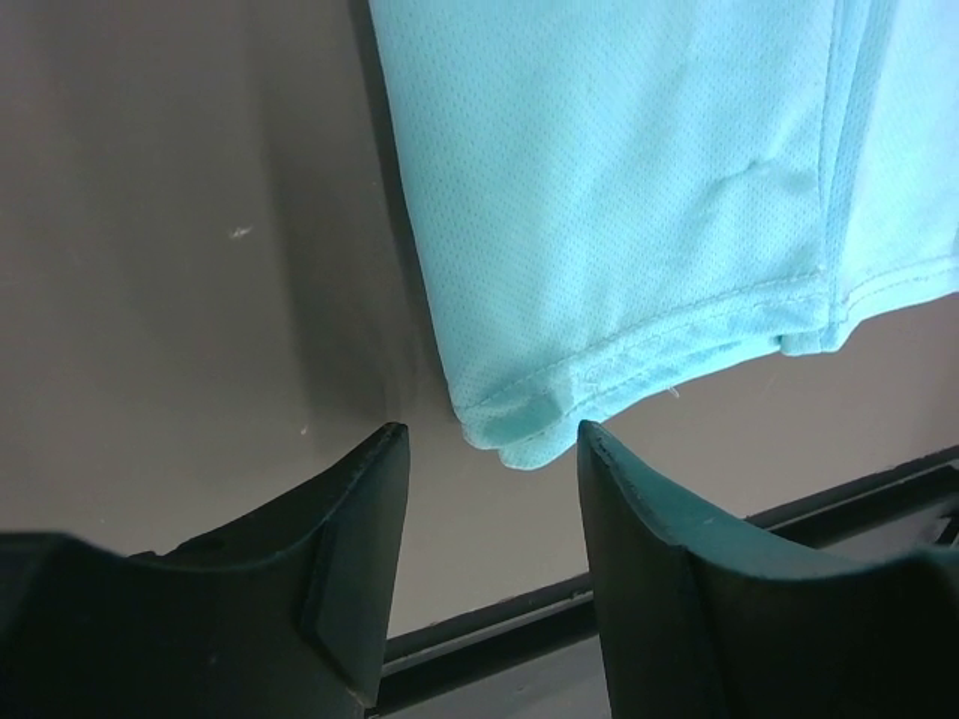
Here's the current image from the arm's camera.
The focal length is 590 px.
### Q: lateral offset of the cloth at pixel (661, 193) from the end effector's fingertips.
Right: 4.2 centimetres

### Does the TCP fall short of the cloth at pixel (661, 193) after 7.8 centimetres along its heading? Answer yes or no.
No

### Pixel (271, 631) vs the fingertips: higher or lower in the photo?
Lower

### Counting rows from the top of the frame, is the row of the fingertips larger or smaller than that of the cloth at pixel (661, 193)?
Larger

